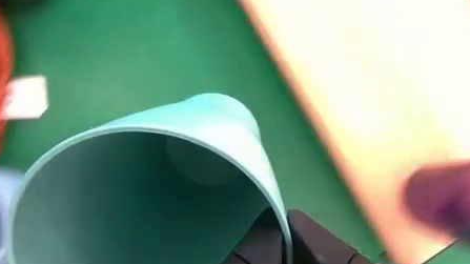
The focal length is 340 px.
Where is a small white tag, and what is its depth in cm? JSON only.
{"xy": [25, 103], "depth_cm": 34.0}
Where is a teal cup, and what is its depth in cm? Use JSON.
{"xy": [145, 197], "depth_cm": 16.3}
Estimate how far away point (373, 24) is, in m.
0.36
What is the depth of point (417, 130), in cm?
36.5
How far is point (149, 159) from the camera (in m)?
0.17
